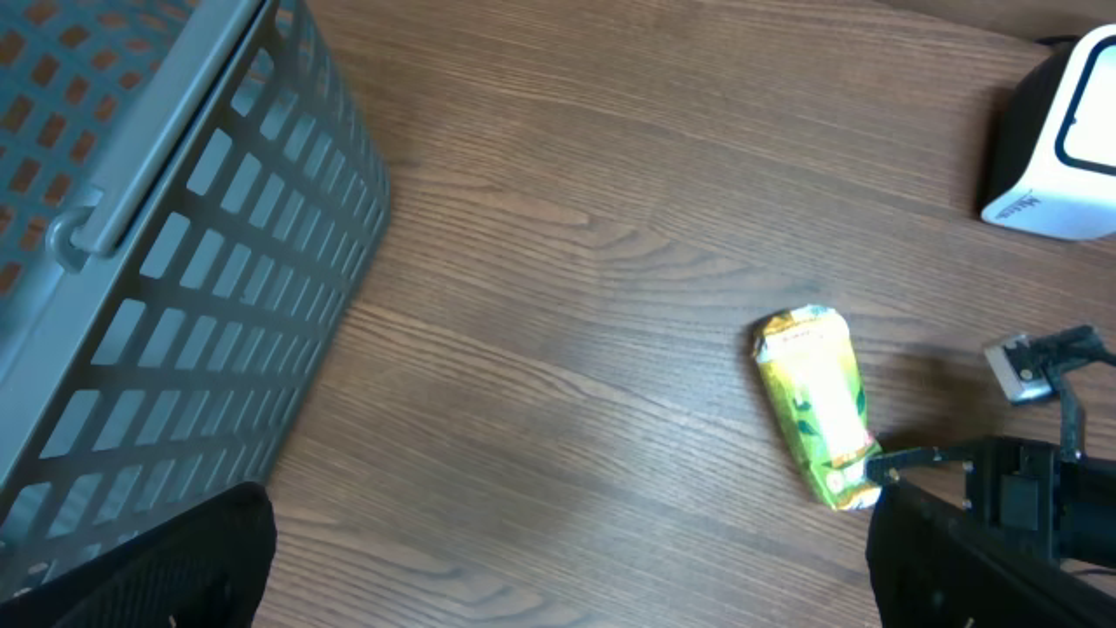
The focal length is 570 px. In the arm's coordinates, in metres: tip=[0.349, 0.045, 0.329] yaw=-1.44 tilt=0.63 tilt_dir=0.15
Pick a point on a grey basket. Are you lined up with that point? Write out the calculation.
Grey basket: at (122, 295)
Where the gripper would land if it went straight down: (563, 440)
Offset right in the picture ≈ -0.151 m
Offset up in the picture ≈ 0.055 m
Picture right, in the arm's axes = (cos(yaw), sin(yaw)) = (cos(-1.44), sin(-1.44)) = (0.130, -0.991)
Picture up, in the arm's axes = (-sin(yaw), cos(yaw)) = (0.991, 0.130)
Move = offset right · picture right + offset up · picture up = -0.151 · (0.130, -0.991) + 0.055 · (0.991, 0.130) = (0.035, 0.157) m
New position = tip + move = (0.349, 0.045) + (0.035, 0.157) = (0.384, 0.202) m
Distance to move = √(0.035² + 0.157²) = 0.161 m
Lined up (within 0.02 m)? 0.161 ≥ 0.02, so no
